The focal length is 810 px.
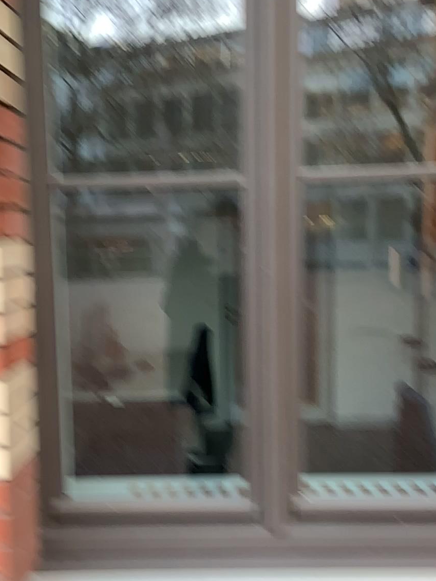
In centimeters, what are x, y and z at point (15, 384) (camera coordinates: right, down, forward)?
(-42, 19, 167)

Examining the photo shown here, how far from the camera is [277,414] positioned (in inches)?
73.0

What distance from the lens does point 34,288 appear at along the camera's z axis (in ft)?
5.52

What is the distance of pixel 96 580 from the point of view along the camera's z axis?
5.90 feet

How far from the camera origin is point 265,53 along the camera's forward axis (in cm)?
182

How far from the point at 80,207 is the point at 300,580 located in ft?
3.21

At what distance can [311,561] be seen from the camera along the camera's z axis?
6.07 ft

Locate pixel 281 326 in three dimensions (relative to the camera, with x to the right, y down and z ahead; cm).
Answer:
(14, 8, 185)

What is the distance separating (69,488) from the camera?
1.94 metres

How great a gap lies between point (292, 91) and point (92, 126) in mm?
463

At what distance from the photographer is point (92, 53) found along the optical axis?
6.19 ft

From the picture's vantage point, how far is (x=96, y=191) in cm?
189

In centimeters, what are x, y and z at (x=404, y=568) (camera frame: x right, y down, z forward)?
(42, 62, 181)

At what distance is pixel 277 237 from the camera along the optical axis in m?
1.83
